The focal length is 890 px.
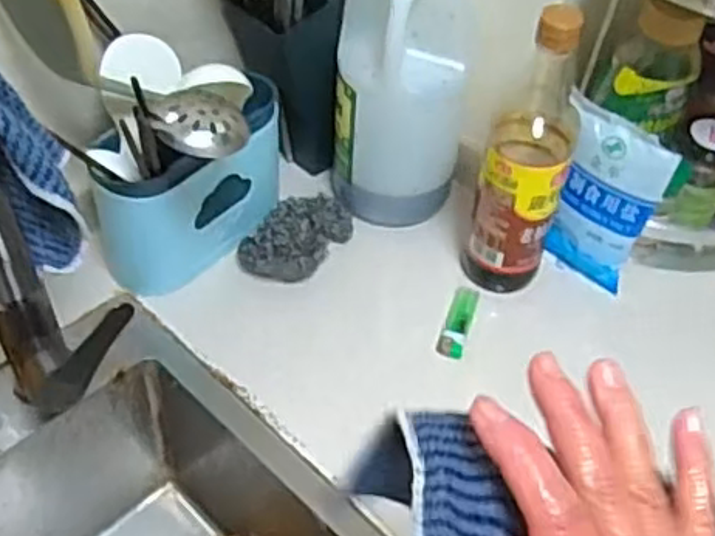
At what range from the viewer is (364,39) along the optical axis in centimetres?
77.1

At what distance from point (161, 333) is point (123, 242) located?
8.7 centimetres

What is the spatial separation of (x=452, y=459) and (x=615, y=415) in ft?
0.201

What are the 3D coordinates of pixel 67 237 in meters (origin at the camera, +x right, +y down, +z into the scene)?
(-0.151, -0.016, 0.471)

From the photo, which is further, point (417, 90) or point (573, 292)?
point (573, 292)

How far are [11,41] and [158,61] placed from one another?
11.9cm

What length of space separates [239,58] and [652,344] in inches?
18.99

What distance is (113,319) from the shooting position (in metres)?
0.649

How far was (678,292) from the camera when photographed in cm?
88.1

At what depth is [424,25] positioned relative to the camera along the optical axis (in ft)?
2.466

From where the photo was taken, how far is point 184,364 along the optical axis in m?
0.756

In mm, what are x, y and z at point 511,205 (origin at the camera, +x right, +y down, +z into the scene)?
(130, -53, 748)

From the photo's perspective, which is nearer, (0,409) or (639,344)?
(0,409)

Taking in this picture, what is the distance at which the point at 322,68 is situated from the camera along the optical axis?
81.7cm

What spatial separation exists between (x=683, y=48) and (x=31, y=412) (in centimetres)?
62.2

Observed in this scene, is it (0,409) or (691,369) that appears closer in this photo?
(0,409)

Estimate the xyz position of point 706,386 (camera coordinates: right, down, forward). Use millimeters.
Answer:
(322, 109, 811)

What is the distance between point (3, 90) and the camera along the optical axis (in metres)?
0.487

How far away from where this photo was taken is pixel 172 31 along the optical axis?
0.809 meters

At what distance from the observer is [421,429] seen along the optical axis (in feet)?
0.996

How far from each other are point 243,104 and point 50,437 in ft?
1.041
